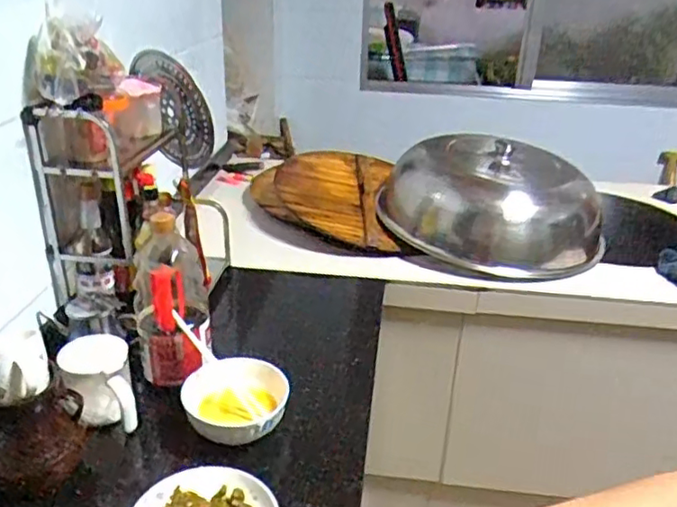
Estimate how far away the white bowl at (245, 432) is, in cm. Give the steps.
Edge pixels: (179, 396), (289, 396)
True size ≈ 16.5 cm
Apparent size = 289 − 179 = 110 px
Focal length ≈ 630 px
Depth = focal length × true size / apparent size = 630 × 16.5 / 110 = 94.5 cm
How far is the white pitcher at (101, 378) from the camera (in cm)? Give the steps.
Edge pixels: (96, 334), (96, 427)
True size ≈ 14.2 cm
Apparent size = 427 − 334 = 93 px
Depth = focal length × true size / apparent size = 630 × 14.2 / 93 = 96.2 cm
